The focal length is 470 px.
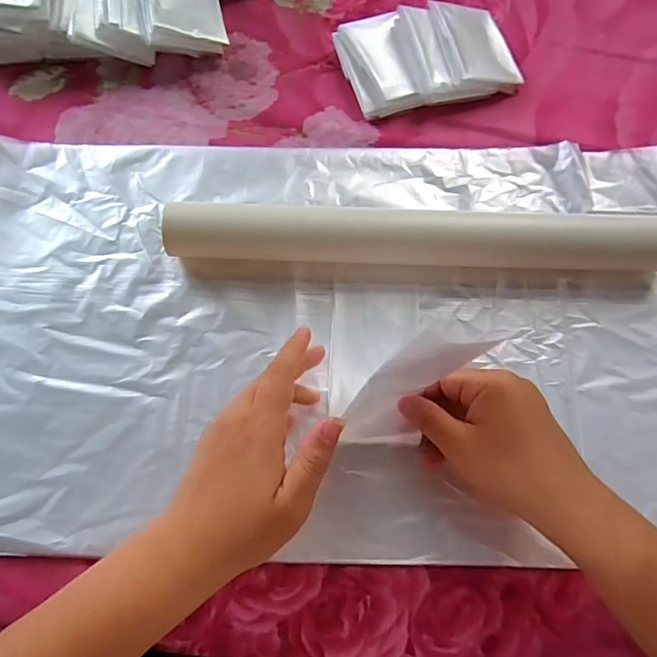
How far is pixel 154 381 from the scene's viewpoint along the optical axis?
0.329 m

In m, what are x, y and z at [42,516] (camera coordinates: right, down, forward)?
(-0.189, 0.124, 0.303)

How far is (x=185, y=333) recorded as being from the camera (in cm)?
33.6

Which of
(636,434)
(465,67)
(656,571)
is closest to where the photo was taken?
(656,571)

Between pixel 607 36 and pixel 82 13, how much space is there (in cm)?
44.4

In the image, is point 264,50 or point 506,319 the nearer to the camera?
point 506,319

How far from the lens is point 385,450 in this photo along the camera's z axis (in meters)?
0.327

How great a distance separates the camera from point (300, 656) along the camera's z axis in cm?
29.5

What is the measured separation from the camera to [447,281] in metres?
0.356

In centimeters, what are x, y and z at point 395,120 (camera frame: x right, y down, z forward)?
(5.4, -17.2, 39.2)

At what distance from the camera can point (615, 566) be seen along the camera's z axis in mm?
239

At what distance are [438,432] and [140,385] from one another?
20.3cm

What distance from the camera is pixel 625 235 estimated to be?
0.348 metres

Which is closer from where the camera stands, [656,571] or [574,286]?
[656,571]

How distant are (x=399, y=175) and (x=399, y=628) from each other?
0.318 metres

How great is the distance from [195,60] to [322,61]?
0.110 m

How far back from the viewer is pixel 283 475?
9.61 inches

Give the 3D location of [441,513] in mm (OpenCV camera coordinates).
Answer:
(73, 121, 315)

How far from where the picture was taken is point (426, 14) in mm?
392

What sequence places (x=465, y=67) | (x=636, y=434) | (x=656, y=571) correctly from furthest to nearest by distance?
(x=465, y=67), (x=636, y=434), (x=656, y=571)

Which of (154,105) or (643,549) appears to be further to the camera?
(154,105)

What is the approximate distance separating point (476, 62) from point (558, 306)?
0.682 ft

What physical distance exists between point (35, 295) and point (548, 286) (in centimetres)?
37.9
